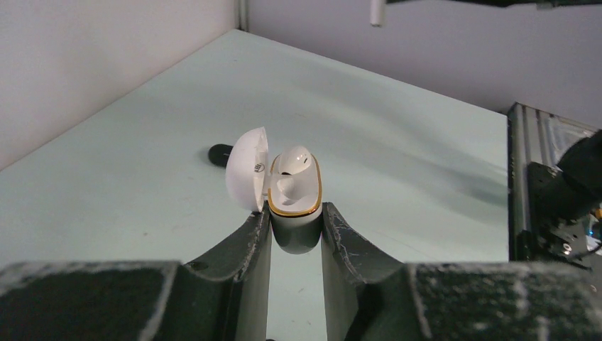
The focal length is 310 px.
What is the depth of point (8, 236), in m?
0.375
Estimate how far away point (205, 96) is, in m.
0.606
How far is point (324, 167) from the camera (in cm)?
50.9
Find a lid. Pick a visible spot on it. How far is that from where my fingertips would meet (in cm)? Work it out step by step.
Where the fingertips would meet: at (299, 210), depth ≈ 14.9 cm
Lid: at (247, 160), depth ≈ 12.9 cm
Forward = object depth - fingertip depth = 12.9 - 14.9 = -2.0 cm
Right of the fingertips ≈ -2.2 cm
Down from the fingertips ≈ -2.4 cm
Distance = sqrt(forward^2 + right^2 + down^2) = sqrt((-2.0)^2 + (-2.2)^2 + (-2.4)^2) = 3.8 cm
